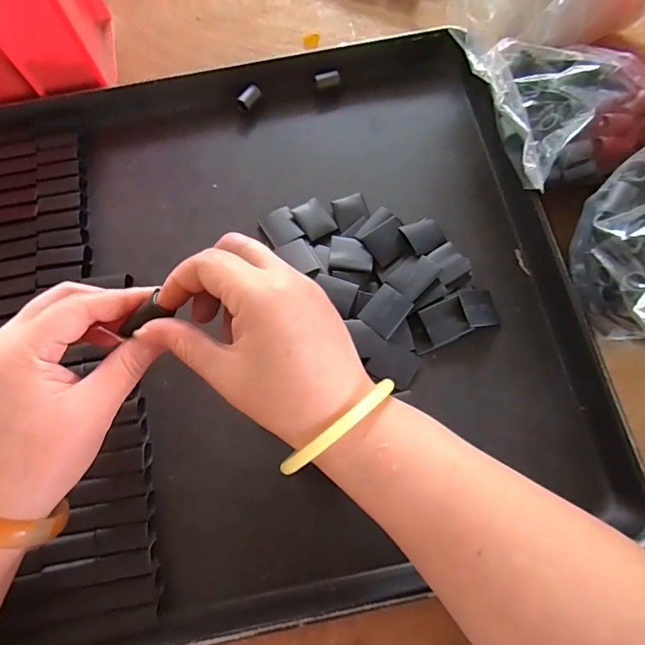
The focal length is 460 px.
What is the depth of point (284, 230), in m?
0.342
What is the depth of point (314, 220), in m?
0.344
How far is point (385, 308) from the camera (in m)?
0.310
